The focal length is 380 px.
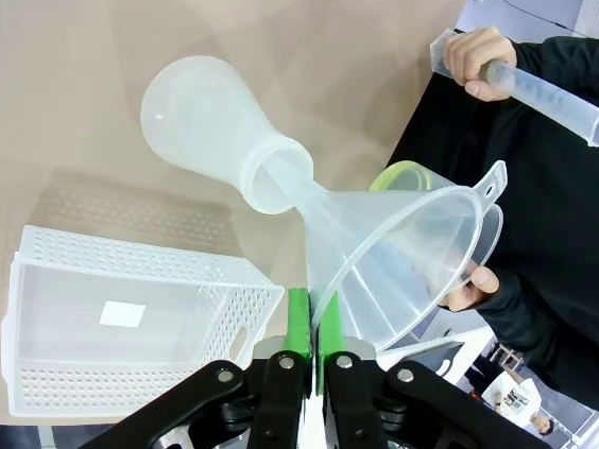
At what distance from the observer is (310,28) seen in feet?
1.184

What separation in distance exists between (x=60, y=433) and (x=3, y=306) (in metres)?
1.807

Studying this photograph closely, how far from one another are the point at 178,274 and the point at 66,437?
195.2 centimetres

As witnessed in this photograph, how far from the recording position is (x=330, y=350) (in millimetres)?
111

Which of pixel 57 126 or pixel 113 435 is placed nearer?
pixel 113 435

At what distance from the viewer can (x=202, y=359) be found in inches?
20.12

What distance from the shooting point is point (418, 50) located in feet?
1.494

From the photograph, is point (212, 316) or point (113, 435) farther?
point (212, 316)

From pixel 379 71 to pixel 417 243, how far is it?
1.085ft

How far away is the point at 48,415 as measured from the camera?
1.049 ft

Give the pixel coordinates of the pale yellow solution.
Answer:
(403, 176)

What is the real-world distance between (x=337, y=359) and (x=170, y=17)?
307 mm

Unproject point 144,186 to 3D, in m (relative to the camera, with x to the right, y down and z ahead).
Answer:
(-0.151, -0.037, 0.352)

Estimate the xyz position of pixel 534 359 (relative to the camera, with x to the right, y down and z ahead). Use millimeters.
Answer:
(382, 221, 516)

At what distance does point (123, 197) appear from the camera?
0.345m

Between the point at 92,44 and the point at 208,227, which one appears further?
the point at 208,227

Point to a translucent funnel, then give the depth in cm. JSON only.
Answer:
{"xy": [403, 257], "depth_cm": 18.1}

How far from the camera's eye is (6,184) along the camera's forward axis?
27.0cm

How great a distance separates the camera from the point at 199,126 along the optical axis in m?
0.255
